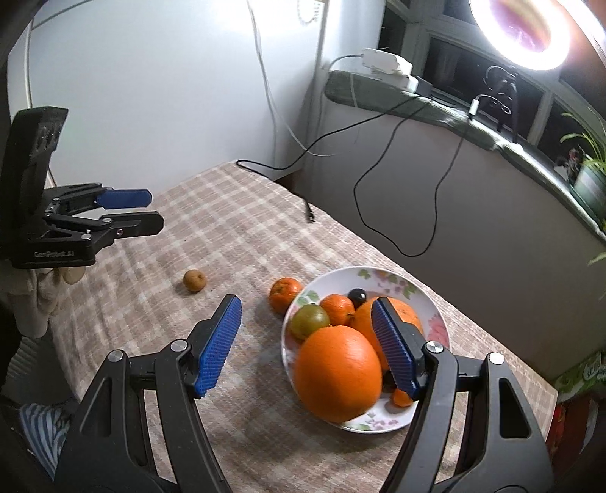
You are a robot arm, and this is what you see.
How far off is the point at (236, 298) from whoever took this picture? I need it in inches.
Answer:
4.5 in
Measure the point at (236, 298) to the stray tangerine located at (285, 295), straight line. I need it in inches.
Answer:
4.6 in
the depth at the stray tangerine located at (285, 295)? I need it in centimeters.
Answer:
22.8 cm
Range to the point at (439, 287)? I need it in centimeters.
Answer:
57.3 cm
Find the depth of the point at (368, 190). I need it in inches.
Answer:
23.2 in
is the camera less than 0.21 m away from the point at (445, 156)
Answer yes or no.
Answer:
no
